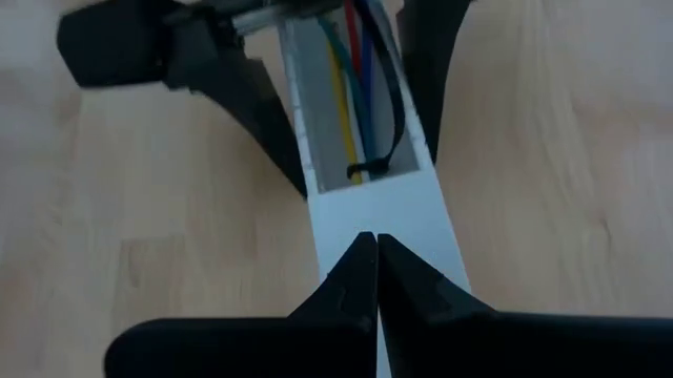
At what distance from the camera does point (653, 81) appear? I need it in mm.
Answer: 190 mm
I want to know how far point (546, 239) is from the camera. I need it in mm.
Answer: 173 mm
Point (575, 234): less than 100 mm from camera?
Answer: no
